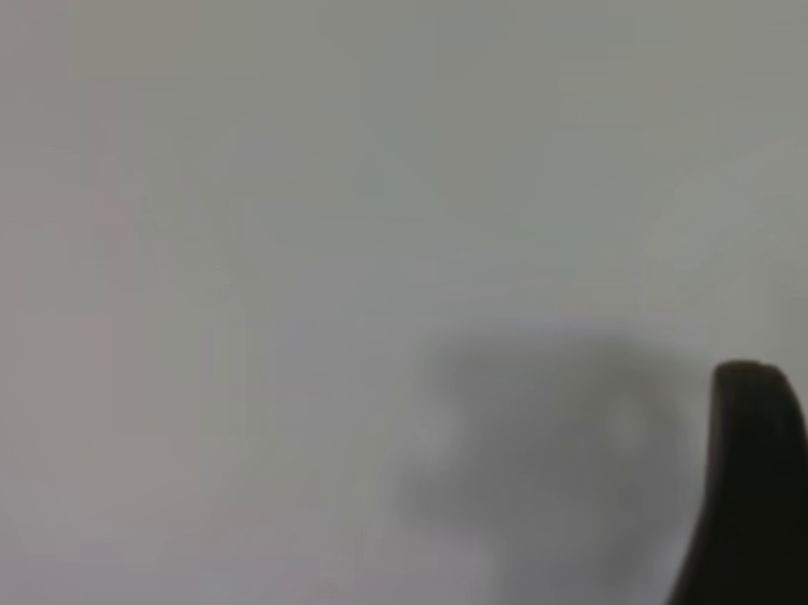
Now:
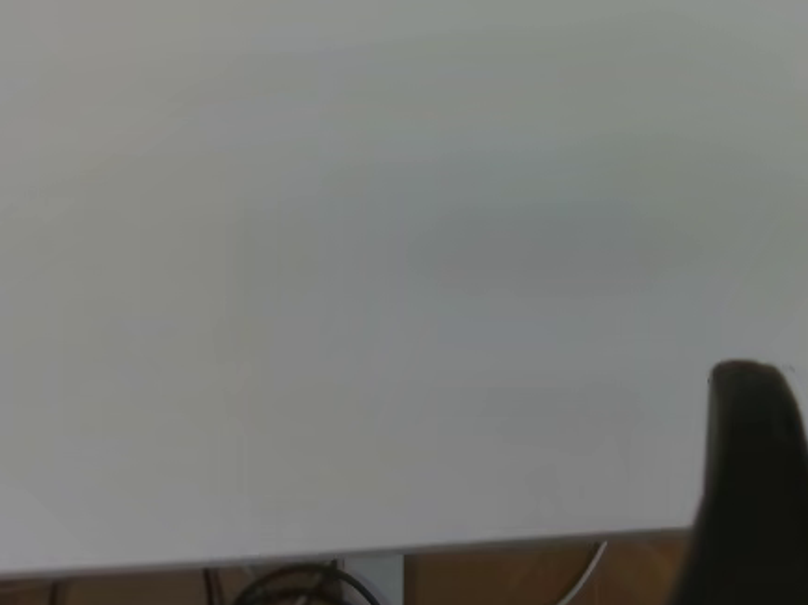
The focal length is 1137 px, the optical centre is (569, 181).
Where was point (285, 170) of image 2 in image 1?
[298, 407]
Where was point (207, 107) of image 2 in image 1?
[216, 357]
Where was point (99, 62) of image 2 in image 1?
[110, 329]
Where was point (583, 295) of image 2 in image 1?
[573, 481]
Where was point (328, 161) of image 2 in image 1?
[333, 392]
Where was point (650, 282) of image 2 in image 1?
[627, 459]
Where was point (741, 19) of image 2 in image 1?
[674, 185]
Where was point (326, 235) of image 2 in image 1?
[347, 463]
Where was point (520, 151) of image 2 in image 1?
[497, 353]
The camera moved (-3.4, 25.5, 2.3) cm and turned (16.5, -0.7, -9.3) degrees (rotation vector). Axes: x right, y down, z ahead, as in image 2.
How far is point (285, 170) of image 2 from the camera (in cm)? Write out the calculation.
Same point in image 1: (298, 407)
Lens distortion: small
With the camera's turn undone = (298, 407) rotated by (-16.5, 0.7, 9.3) degrees = (222, 723)
Disparity in y = 723 - 170 = 553 px
Pixels from centre = 723 - 181 = 542 px
Depth = (focal length × move down - pixels from centre × move ahead) / disparity = (1137 × 25.5 - 542 × 2.3) / 553 = (28993.5 - 1246.6) / 553 = 27746.9 / 553 = 50.2 cm
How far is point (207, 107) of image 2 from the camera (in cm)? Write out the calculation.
Same point in image 1: (216, 357)
Lens distortion: small
With the camera's turn undone = (216, 357) rotated by (-16.5, 0.7, 9.3) degrees = (149, 649)
Disparity in y = 649 - 107 = 542 px
Pixels from centre = 649 - 181 = 468 px
Depth = (focal length × move down - pixels from centre × move ahead) / disparity = (1137 × 25.5 - 468 × 2.3) / 542 = (28993.5 - 1076.4) / 542 = 27917.1 / 542 = 51.5 cm
